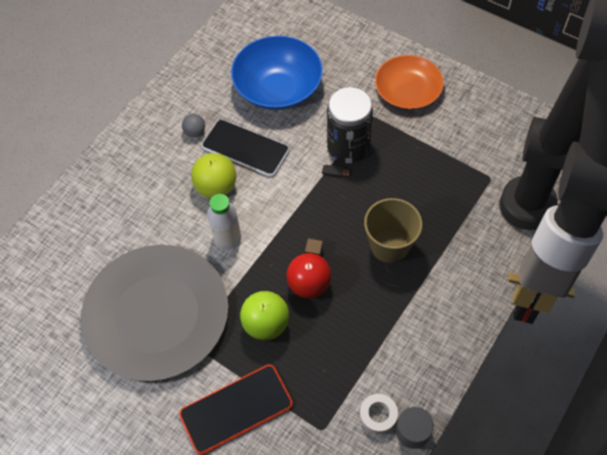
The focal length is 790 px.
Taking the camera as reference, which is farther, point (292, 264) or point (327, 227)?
point (327, 227)

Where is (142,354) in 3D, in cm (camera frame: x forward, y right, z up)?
(124.3, -25.2, -20.0)

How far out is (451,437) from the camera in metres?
1.80

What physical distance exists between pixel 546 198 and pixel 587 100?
438 mm

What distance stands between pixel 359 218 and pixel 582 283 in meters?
0.88

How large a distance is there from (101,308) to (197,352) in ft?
0.59

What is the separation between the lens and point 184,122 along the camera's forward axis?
1.42 m

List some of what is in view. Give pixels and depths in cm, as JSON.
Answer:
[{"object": "bottle", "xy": [224, 223], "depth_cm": 126.2}, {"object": "cup", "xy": [392, 228], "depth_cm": 134.1}]

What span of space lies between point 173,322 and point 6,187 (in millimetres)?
1109

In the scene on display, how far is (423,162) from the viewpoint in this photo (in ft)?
4.63

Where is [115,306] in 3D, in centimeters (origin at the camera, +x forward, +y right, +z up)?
(128.6, -30.6, -12.9)

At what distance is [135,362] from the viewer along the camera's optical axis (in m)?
1.23

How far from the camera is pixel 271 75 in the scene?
151.4 cm

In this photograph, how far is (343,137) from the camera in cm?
134.5

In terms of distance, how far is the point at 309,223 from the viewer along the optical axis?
1358 mm

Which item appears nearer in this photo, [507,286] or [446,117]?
[507,286]

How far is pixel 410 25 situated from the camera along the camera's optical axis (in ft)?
7.92

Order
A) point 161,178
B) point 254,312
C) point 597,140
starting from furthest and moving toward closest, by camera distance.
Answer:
point 161,178, point 254,312, point 597,140
